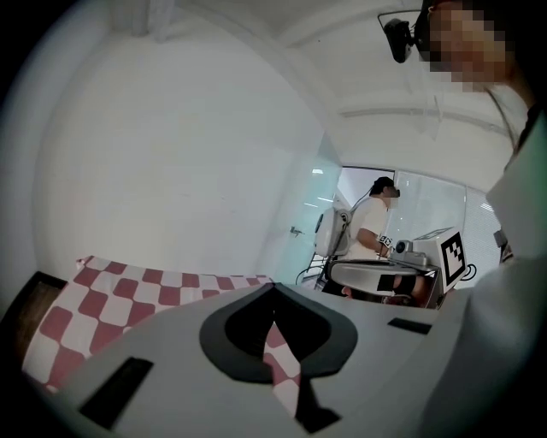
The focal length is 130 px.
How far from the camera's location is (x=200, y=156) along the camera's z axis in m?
0.816

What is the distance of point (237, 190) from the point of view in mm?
1077

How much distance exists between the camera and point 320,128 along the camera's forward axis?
150.5 cm

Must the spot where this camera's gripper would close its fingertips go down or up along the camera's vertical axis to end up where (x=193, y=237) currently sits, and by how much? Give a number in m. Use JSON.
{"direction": "down", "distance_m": 0.089}

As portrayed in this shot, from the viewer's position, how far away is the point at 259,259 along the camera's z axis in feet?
4.737

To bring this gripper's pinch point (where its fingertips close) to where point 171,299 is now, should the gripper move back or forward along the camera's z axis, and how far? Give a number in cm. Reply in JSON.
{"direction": "forward", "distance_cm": 17.9}

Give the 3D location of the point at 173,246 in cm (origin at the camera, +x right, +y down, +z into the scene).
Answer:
(-76.8, 21.1, 84.6)

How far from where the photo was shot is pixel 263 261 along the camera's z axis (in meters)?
1.488

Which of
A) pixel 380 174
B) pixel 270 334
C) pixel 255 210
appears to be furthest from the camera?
pixel 380 174

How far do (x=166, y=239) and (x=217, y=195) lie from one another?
52.2 cm

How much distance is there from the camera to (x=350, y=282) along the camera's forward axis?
0.416 feet

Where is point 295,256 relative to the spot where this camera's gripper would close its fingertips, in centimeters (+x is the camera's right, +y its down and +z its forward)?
(31.3, 46.1, 164.8)

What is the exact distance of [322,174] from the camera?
172.5 centimetres

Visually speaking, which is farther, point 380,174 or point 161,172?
point 380,174

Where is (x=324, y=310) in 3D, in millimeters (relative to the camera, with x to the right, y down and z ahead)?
(28, 49, 58)

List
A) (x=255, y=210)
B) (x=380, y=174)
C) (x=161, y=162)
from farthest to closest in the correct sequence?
(x=380, y=174), (x=255, y=210), (x=161, y=162)

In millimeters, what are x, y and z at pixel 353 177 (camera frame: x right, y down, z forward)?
(1507, -784, 2112)

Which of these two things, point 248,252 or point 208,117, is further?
point 248,252

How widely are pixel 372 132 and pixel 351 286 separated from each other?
2.809m

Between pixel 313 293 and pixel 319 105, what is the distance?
260.3 cm

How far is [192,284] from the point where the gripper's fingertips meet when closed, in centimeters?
45.7

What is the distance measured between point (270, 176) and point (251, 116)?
1.911 feet

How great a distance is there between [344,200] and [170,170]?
3393mm

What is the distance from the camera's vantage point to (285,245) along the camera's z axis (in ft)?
5.176

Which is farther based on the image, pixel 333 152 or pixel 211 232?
pixel 333 152

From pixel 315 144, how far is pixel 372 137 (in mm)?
1248

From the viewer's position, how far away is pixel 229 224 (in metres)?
1.117
